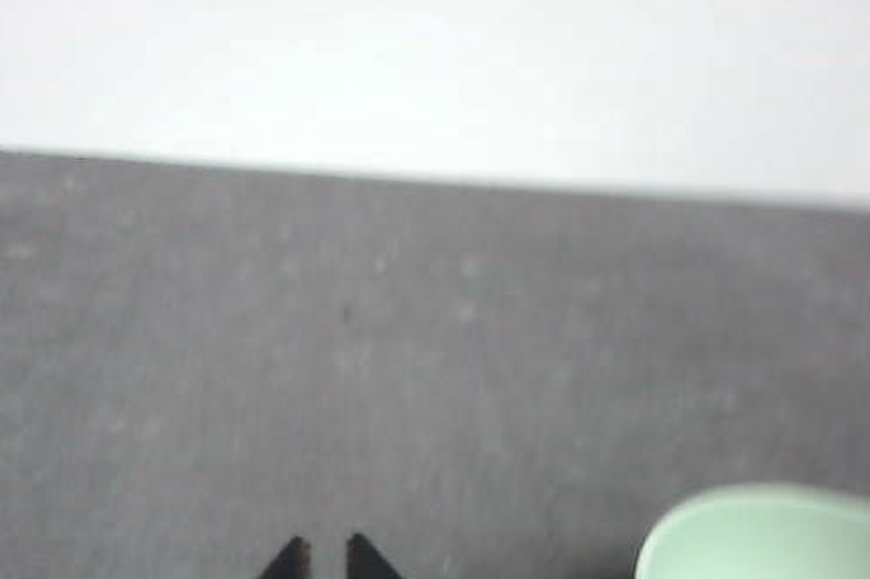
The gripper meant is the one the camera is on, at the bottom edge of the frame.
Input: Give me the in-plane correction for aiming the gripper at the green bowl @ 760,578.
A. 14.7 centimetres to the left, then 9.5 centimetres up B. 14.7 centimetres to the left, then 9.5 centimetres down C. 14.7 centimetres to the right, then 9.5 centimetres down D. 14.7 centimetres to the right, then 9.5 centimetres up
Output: C. 14.7 centimetres to the right, then 9.5 centimetres down
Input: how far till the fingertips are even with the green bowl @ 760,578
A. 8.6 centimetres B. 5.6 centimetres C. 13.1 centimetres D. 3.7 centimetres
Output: C. 13.1 centimetres
